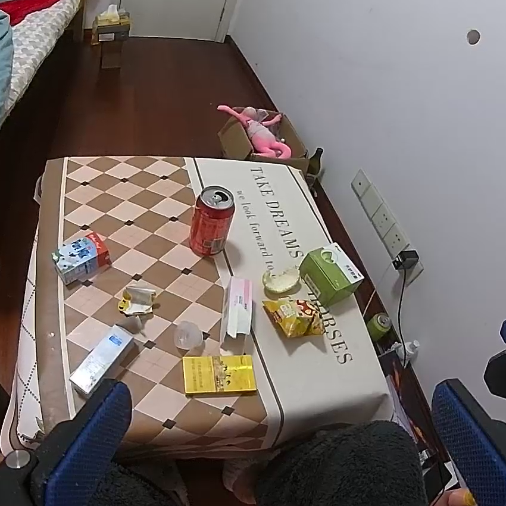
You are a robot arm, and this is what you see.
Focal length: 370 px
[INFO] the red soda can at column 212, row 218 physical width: 6.1 cm
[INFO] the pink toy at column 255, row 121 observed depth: 140.3 cm
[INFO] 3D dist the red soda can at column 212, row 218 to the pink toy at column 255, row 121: 101.2 cm
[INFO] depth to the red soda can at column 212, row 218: 54.6 cm
